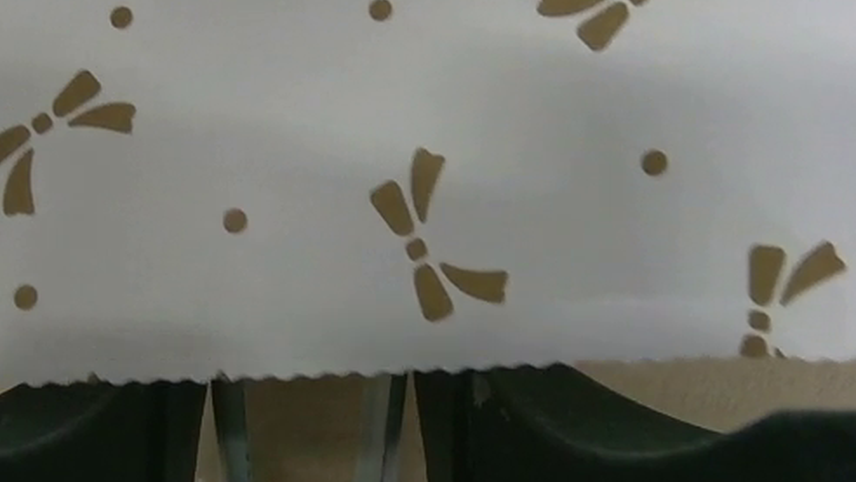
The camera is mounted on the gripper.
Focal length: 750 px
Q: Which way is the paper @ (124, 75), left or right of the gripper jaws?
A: Left.
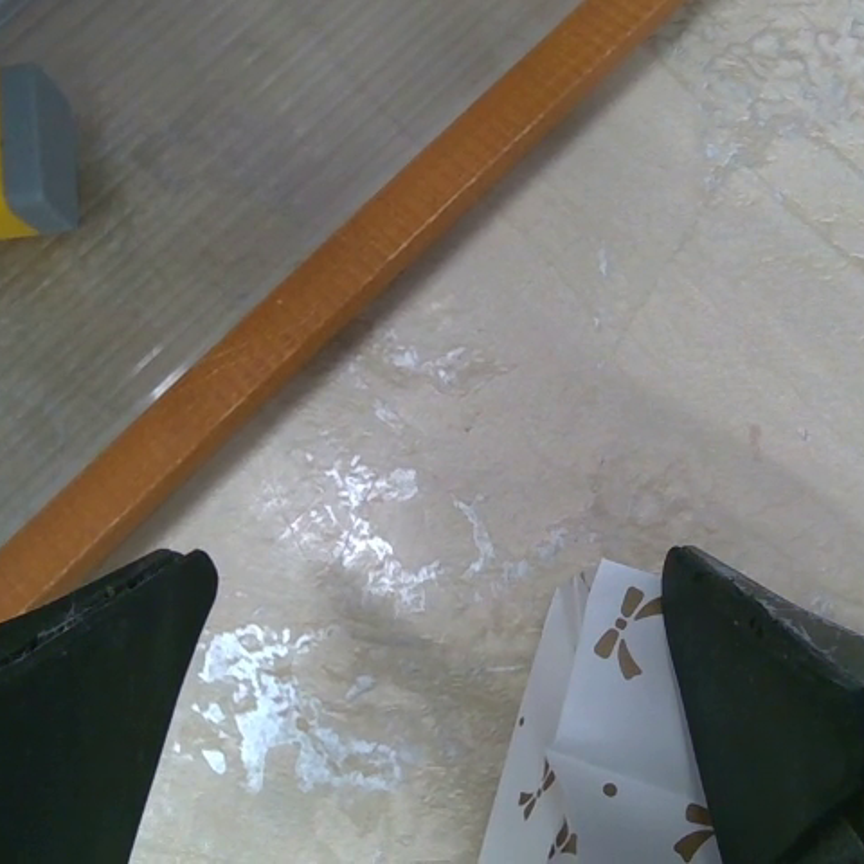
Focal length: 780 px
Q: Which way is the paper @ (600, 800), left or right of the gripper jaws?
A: Right.
